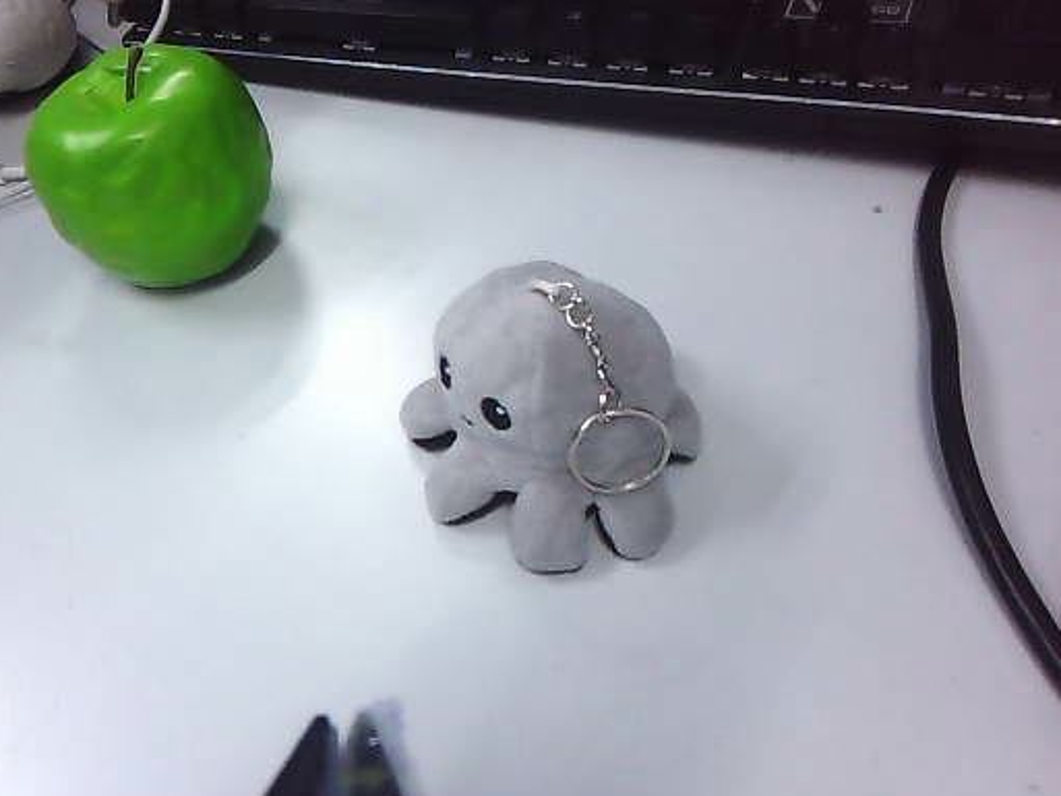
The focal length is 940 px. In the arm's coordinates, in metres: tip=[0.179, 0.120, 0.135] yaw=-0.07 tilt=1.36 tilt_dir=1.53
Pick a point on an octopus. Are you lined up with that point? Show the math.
Octopus: pixel (547, 412)
Spot straight below the gripper: below the image
Offset right in the image ≈ 0.024 m
Offset up in the image ≈ 0.112 m
Image right, in the arm's axes = (cos(yaw), sin(yaw)) = (cos(-0.07), sin(-0.07)) = (0.998, -0.070)
Image up, in the arm's axes = (-sin(yaw), cos(yaw)) = (0.070, 0.998)
Move = offset right × image right + offset up × image up = 0.024 × (0.998, -0.070) + 0.112 × (0.070, 0.998) = (0.032, 0.110) m
Target = tip + move = (0.179, 0.120) + (0.032, 0.110) = (0.211, 0.230) m
Distance to move = √(0.032² + 0.110²) = 0.115 m
Lined up (within 0.02 m)? 0.115 ≥ 0.02, so no
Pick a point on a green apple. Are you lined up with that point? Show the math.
Green apple: pixel (152, 166)
Spot straight below the gripper: below the image
Offset right in the image ≈ -0.092 m
Offset up in the image ≈ 0.213 m
Image right, in the arm's axes = (cos(yaw), sin(yaw)) = (cos(-0.07), sin(-0.07)) = (0.998, -0.070)
Image up, in the arm's axes = (-sin(yaw), cos(yaw)) = (0.070, 0.998)
Move = offset right × image right + offset up × image up = -0.092 × (0.998, -0.070) + 0.213 × (0.070, 0.998) = (-0.077, 0.219) m
Target = tip + move = (0.179, 0.120) + (-0.077, 0.219) = (0.102, 0.339) m
Distance to move = √((-0.077)² + 0.219²) = 0.232 m
Lined up (within 0.02 m)? 0.232 ≥ 0.02, so no
